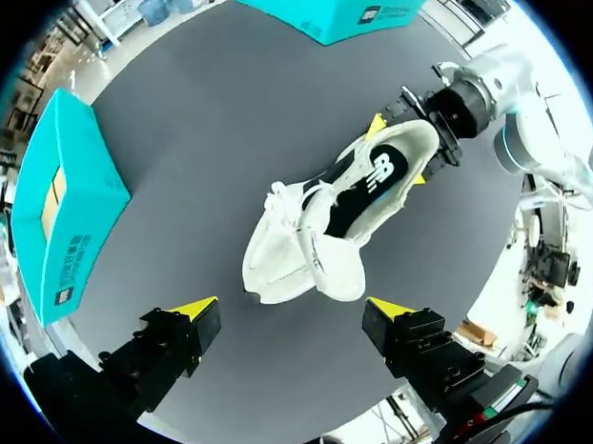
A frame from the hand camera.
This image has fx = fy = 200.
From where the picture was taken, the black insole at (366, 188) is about 9.7 in away.
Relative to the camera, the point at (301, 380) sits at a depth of 11.0 in.
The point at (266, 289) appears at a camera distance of 8.3 in.
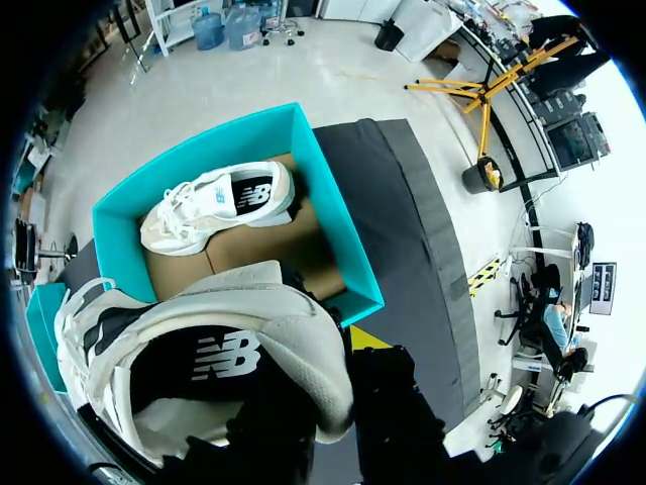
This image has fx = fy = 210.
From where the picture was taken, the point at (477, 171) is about 49.2 in away.
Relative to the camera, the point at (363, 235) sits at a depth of 15.7 in.
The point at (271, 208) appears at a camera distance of 10.6 in.
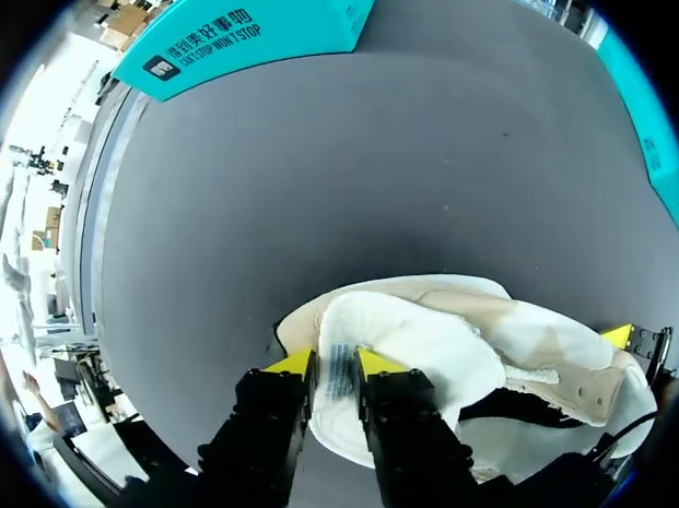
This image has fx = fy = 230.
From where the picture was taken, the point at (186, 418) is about 8.4 in away.
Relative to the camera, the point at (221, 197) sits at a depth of 7.7 in.
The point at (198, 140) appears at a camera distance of 8.4 in.
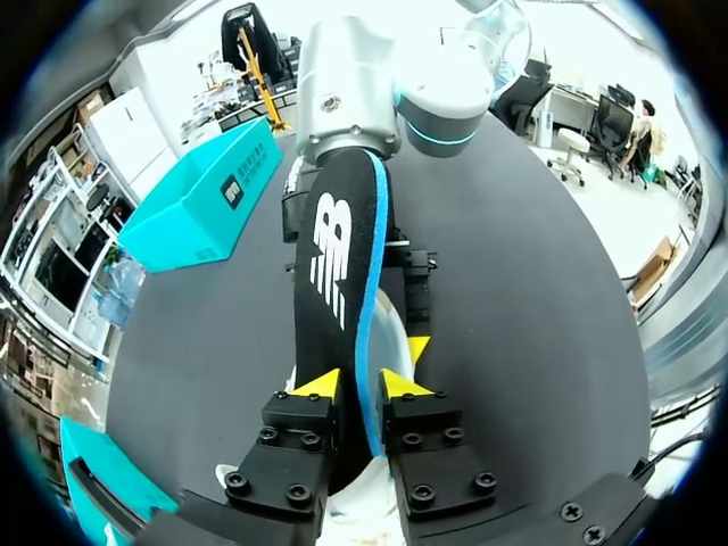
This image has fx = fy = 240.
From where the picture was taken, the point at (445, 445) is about 2.4 in away.
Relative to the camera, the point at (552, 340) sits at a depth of 8.1 in.
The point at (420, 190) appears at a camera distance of 15.2 in.
